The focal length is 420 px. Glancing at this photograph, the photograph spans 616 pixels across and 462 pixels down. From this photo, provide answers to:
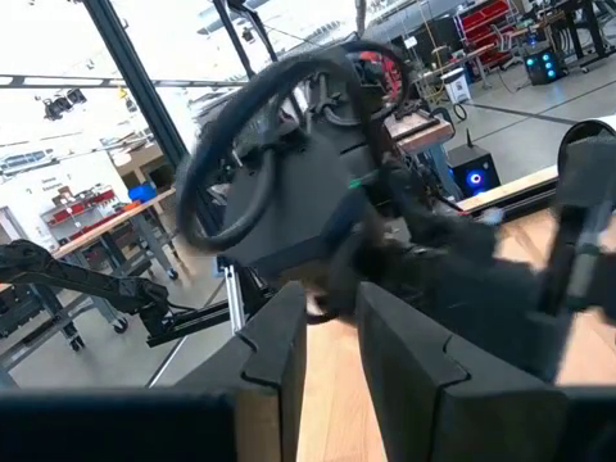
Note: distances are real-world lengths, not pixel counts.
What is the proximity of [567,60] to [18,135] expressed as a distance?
265.54 inches

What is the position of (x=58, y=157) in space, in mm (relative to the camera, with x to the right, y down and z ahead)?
(-2870, -848, 4691)

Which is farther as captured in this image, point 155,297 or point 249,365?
point 155,297

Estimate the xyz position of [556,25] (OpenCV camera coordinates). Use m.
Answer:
(3.226, -2.679, 5.460)

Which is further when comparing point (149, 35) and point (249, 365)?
point (149, 35)

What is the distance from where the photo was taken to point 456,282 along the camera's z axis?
0.611 feet

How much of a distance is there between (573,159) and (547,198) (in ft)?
1.84

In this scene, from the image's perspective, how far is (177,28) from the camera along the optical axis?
14.772 feet

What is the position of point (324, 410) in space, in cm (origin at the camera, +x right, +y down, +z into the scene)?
(1.8, 20.5, 47.9)

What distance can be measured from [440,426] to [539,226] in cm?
67.3

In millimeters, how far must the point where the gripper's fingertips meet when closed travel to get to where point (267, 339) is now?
41

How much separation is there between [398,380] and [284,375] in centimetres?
2.9

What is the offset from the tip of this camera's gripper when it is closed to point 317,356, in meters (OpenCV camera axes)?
(0.005, 0.159, 0.484)

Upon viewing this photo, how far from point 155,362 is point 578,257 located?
3.26m

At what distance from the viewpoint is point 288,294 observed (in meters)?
0.10

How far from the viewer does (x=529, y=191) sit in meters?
0.74

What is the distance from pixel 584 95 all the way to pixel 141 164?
5.01 m

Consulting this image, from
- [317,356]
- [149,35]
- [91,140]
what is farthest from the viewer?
[91,140]

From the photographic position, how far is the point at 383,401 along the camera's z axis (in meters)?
0.09

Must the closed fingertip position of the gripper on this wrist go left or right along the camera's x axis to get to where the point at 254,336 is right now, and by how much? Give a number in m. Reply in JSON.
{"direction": "left", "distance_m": 0.017}

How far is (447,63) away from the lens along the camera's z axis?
17.011ft

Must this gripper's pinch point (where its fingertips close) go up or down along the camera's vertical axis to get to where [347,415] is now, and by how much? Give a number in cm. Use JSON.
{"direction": "down", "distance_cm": 18.3}

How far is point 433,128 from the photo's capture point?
1.87m

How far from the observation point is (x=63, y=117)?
470.3 centimetres

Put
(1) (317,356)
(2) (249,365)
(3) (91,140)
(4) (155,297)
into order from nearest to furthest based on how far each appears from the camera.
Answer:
1. (2) (249,365)
2. (1) (317,356)
3. (4) (155,297)
4. (3) (91,140)

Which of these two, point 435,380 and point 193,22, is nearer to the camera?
point 435,380

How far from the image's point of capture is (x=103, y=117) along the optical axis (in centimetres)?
497.2
